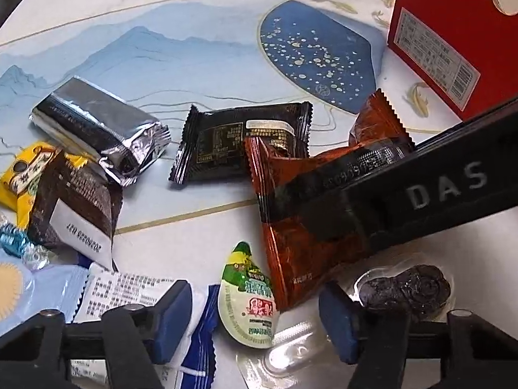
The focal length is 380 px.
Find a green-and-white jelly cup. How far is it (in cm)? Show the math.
Location: (247, 296)
Edges: (232, 249), (257, 348)
Size in pixels = sqrt((257 - 232)^2 + (348 - 249)^2) = 102 px
Actual size: about 4.7 cm
Depth = focal length * actual size / size in pixels = 380 * 4.7 / 102 = 17.5 cm
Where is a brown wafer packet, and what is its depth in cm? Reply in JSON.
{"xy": [75, 205], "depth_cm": 17.0}
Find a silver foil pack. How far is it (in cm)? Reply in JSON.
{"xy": [98, 126], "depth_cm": 22.5}
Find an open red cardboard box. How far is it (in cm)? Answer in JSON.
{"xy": [463, 58], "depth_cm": 24.2}
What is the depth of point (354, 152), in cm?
16.2
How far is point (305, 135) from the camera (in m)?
0.224
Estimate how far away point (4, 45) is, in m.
0.343
